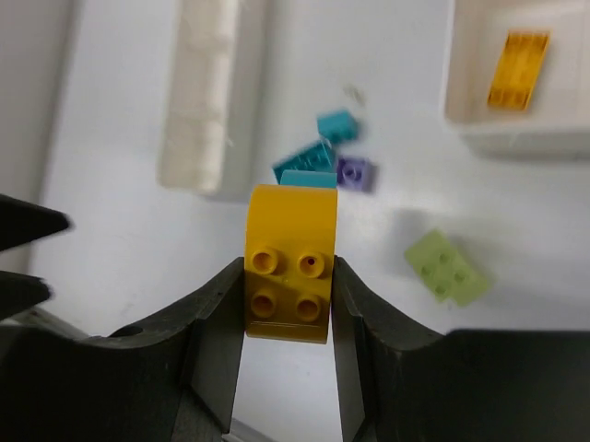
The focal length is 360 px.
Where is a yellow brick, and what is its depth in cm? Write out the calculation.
Pixel: (291, 220)
Edge pixels: (283, 339), (294, 187)
Apparent span = √((294 − 283)² + (339 − 187)²) = 152 px
Actual span ≈ 5.5 cm
Depth = focal length × actual span / apparent span = 360 × 5.5 / 152 = 13.0 cm
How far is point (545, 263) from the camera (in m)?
0.293
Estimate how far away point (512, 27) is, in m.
0.315
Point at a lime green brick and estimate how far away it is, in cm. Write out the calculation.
Pixel: (437, 261)
Edge pixels: (428, 287), (461, 255)
Apparent span = √((461 − 428)² + (287 − 255)²) = 46 px
Actual span ≈ 3.2 cm
Depth = focal length × actual span / apparent span = 360 × 3.2 / 46 = 25.0 cm
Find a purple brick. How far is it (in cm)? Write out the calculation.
Pixel: (353, 170)
Edge pixels: (337, 172), (370, 175)
Apparent span = √((370 − 337)² + (175 − 172)²) = 33 px
Actual span ≈ 3.4 cm
Depth = focal length × actual span / apparent span = 360 × 3.4 / 33 = 37.1 cm
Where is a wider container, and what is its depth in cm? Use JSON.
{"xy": [551, 128], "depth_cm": 23.5}
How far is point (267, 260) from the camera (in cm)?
12.6
